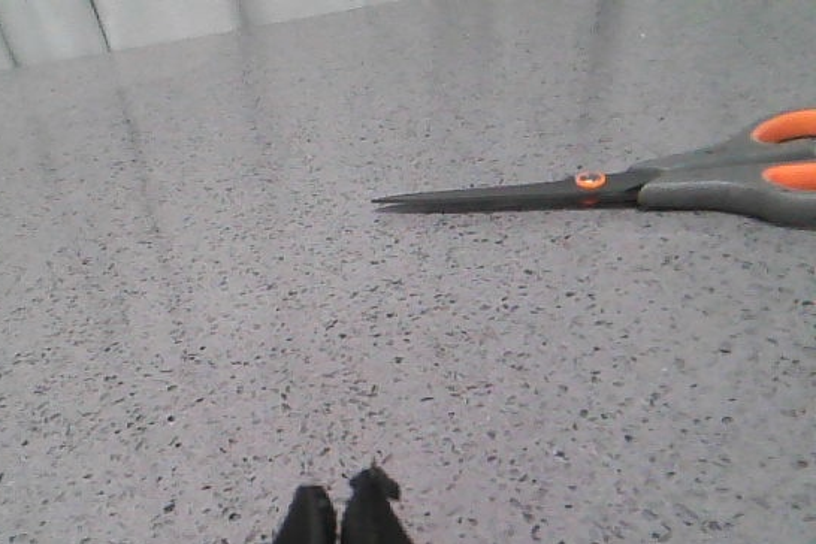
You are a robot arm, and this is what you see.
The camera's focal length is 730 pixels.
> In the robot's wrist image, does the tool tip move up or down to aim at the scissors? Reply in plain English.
Up, as the camera sees it.
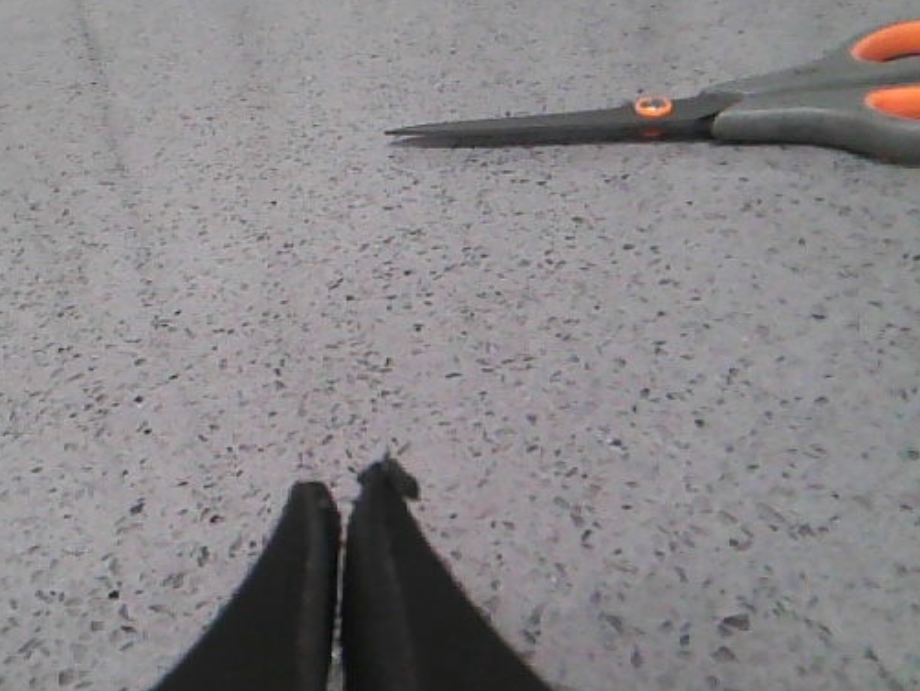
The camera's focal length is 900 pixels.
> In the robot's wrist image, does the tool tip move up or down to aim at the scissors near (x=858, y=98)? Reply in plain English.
Up, as the camera sees it.
